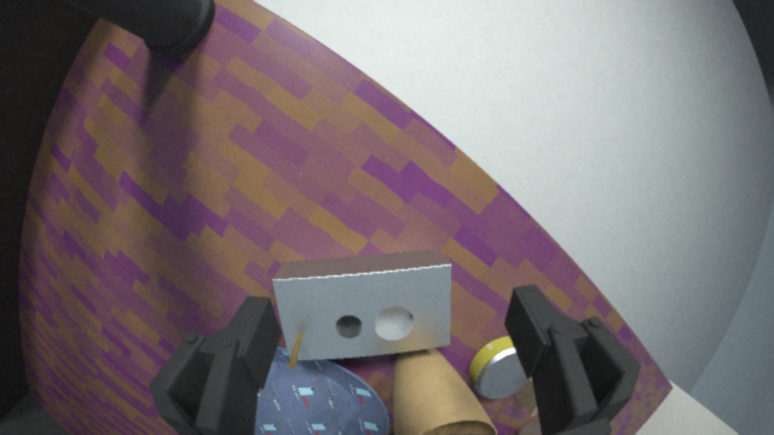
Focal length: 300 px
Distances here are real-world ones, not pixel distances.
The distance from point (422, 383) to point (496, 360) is 11.2 cm.
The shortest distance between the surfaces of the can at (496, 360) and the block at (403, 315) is 7.6 cm.
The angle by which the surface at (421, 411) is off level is 87 deg.
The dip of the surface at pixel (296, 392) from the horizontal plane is 0 deg.
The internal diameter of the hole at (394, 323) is 3.7 cm.
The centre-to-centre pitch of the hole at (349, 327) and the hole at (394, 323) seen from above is 4.1 cm.
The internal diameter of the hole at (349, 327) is 2.5 cm.
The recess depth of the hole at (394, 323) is 1.8 cm.
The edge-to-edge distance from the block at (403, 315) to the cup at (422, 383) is 2.1 cm.
